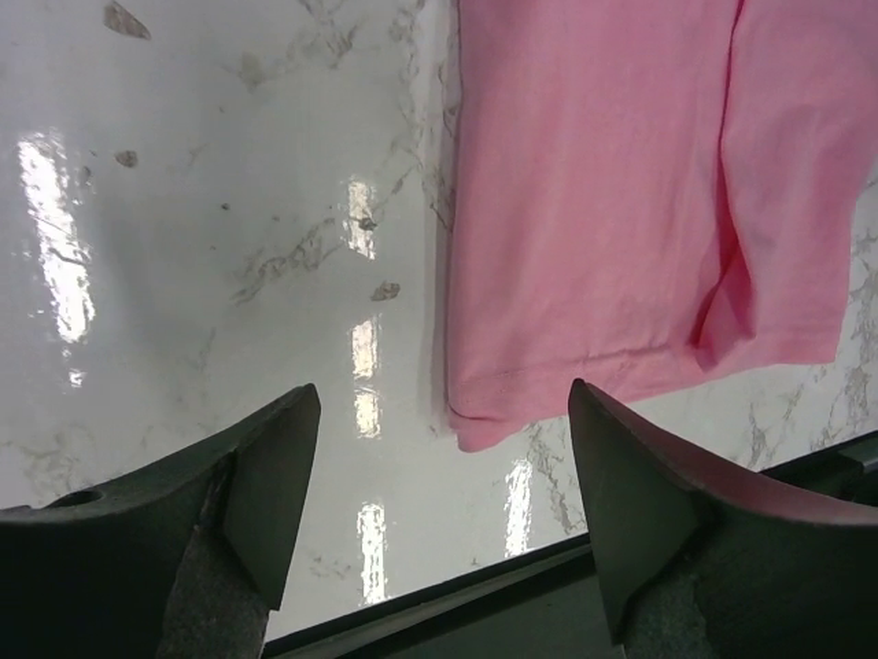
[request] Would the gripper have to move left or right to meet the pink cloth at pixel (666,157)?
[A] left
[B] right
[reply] B
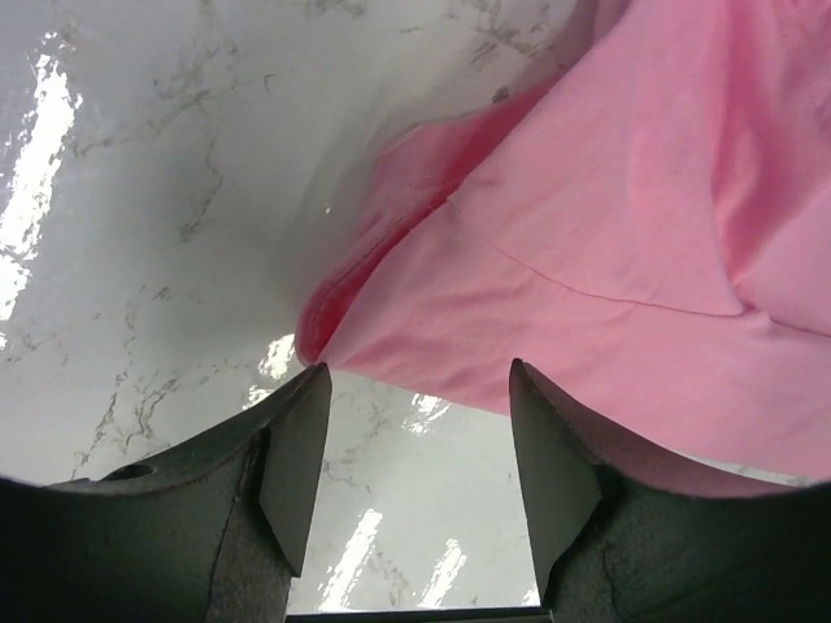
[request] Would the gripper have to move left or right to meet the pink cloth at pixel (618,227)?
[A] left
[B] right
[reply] B
